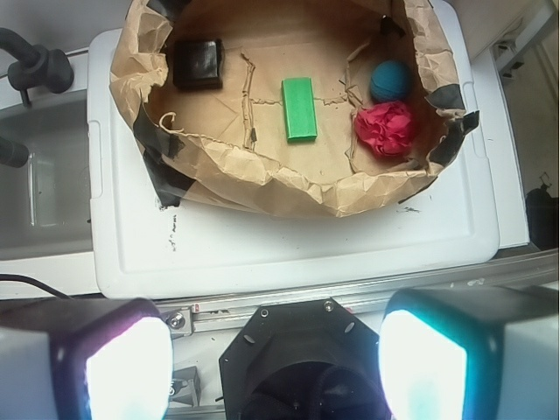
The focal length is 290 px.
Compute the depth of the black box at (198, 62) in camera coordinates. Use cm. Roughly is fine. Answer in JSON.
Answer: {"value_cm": 28}
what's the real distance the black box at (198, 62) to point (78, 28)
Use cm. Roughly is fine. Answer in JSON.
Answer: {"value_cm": 15}
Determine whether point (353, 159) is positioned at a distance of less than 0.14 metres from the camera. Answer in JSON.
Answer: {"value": false}
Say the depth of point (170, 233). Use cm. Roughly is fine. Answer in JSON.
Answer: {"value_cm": 29}
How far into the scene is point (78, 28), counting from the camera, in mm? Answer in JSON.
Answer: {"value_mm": 293}
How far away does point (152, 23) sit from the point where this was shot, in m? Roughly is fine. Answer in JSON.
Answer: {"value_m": 0.20}
